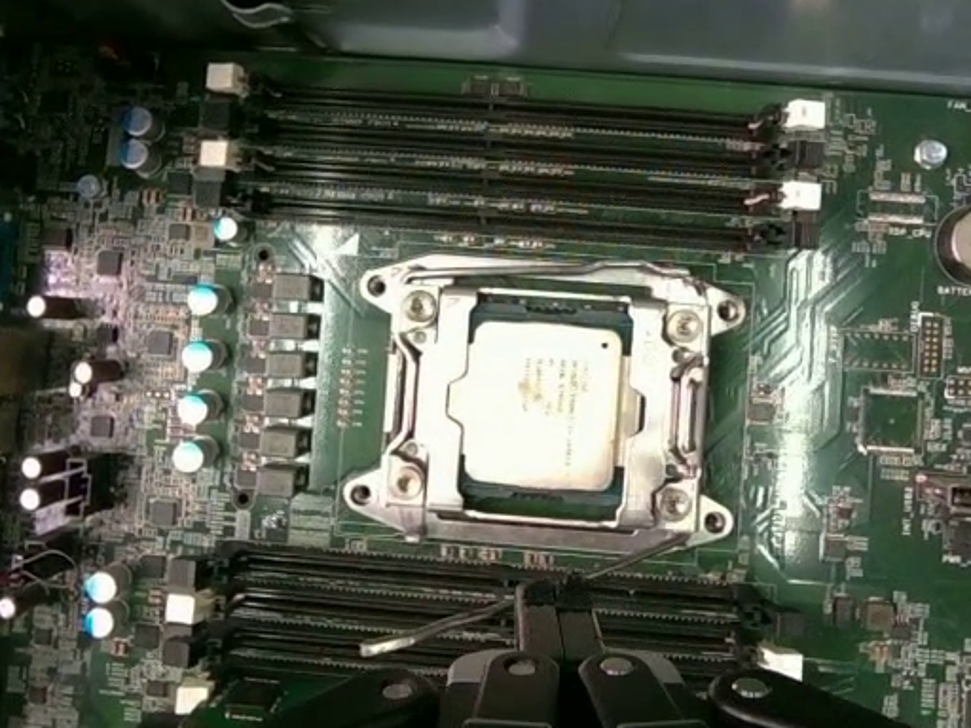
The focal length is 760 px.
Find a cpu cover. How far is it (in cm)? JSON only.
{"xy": [416, 399], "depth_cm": 19.8}
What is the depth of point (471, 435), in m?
0.195
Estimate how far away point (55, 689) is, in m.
0.202
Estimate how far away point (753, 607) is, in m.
0.185
